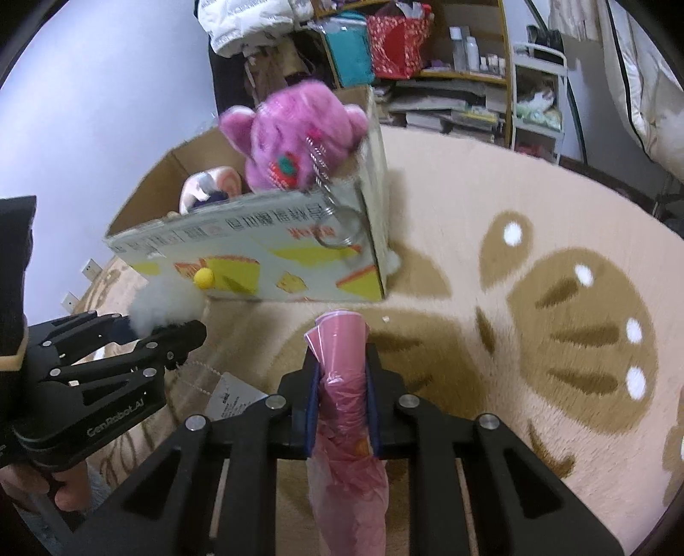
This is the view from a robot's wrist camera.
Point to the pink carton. pink carton not found
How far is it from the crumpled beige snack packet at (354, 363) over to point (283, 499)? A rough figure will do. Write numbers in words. no crumpled beige snack packet in view
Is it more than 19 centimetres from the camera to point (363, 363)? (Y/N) N
